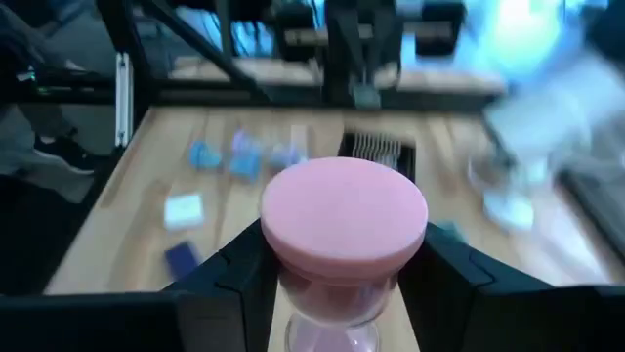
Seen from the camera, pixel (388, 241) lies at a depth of 7.0 centimeters.
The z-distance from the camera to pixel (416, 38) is 32.1 centimeters.
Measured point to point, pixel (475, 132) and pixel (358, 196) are 59.8 centimeters apart.
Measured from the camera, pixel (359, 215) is 7.5 centimeters away.
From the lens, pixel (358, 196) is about 8.1 centimeters away.
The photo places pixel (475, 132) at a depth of 59.3 centimeters.
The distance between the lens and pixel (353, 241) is 7.0 centimeters.
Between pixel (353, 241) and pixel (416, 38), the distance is 31.0 centimeters.
